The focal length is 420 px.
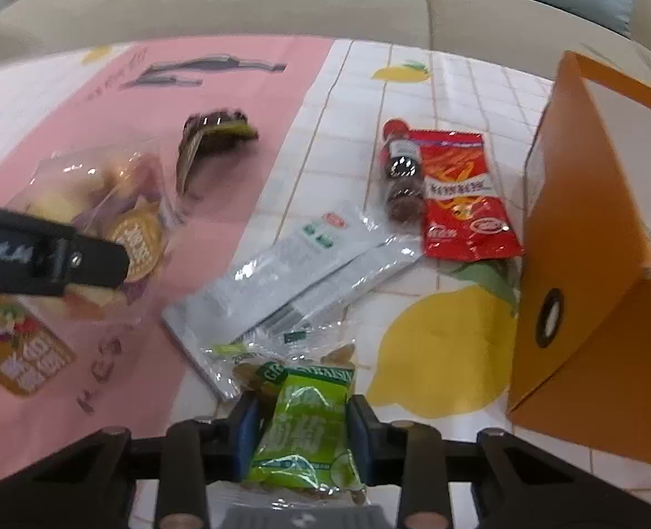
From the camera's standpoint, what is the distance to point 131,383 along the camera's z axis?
18.3 centimetres

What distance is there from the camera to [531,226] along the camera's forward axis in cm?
24.0

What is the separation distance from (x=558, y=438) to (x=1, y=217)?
0.23 meters

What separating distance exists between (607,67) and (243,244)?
27.1 cm

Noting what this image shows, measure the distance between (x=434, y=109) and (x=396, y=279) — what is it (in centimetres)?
20.5

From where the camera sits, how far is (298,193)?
277 mm

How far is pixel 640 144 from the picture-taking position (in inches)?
9.20

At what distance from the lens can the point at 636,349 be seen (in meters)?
0.11

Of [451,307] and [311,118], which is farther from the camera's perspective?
[311,118]

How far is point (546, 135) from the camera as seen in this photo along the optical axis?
0.24m

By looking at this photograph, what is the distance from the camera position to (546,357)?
0.504 ft

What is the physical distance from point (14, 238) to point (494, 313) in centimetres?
21.9

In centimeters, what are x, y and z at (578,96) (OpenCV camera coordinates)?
(13.7, -9.4, 18.5)

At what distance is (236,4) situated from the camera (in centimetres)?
58.8

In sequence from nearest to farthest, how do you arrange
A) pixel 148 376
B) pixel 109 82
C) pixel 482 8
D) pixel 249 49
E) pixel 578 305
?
1. pixel 578 305
2. pixel 148 376
3. pixel 109 82
4. pixel 249 49
5. pixel 482 8

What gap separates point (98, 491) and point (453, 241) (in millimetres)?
225

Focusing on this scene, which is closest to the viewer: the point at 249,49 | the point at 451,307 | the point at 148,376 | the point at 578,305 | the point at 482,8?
the point at 578,305

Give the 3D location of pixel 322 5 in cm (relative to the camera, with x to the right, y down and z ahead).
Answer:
(0.0, -41.4, 57.6)

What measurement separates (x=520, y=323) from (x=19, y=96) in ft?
2.06

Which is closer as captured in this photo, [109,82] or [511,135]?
[511,135]

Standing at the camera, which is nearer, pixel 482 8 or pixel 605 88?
pixel 605 88

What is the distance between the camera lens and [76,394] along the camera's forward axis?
17.7cm

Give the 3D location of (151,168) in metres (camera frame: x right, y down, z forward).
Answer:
(-0.072, -0.042, 0.162)
